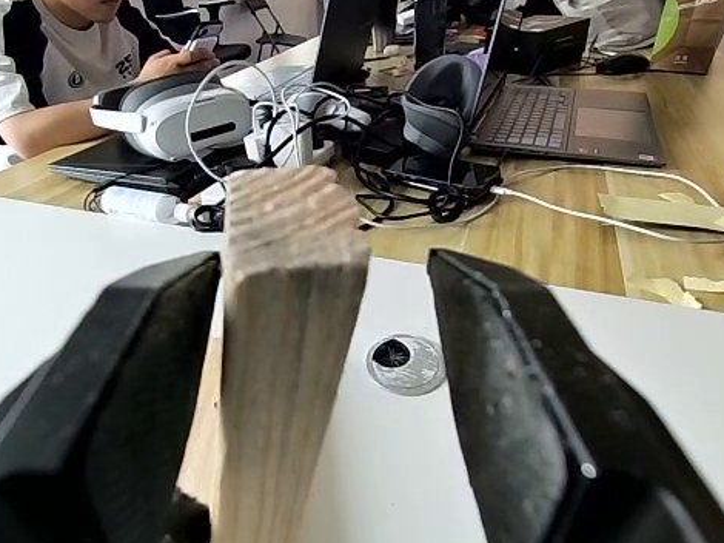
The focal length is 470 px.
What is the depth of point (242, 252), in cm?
8.7
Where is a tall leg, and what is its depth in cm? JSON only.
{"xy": [287, 421], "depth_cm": 10.0}
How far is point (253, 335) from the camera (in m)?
0.087
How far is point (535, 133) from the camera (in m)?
0.688
